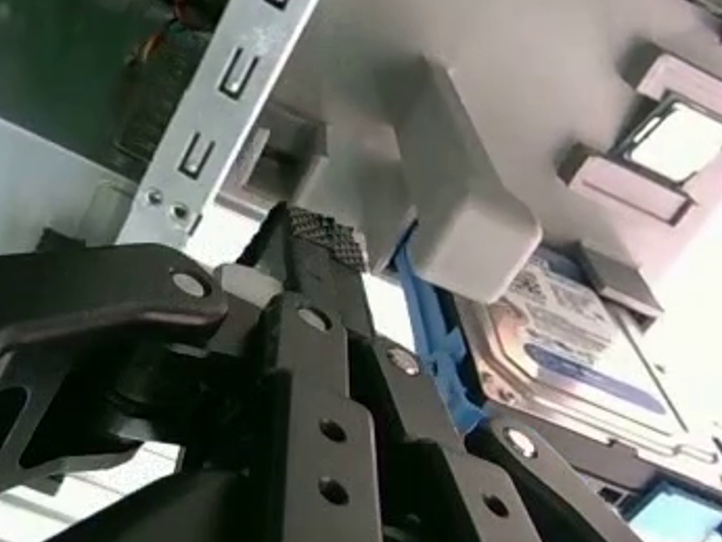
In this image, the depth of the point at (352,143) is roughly 36.9 cm.
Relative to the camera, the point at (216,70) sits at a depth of 18.2 cm.
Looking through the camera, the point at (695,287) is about 43.0 cm away.
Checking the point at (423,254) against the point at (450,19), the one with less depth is the point at (423,254).
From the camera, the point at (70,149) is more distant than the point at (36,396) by 11.2 cm.
